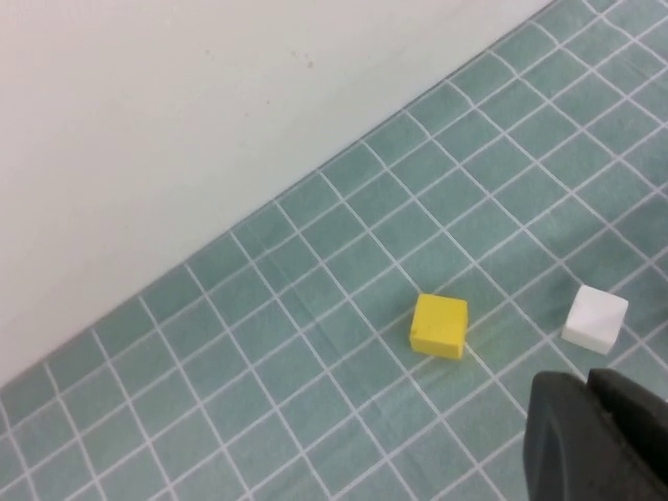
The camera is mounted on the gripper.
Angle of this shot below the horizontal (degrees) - 59 degrees
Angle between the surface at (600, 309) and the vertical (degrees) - 89 degrees
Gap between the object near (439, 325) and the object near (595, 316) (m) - 0.06 meters
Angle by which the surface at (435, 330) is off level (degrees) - 1 degree
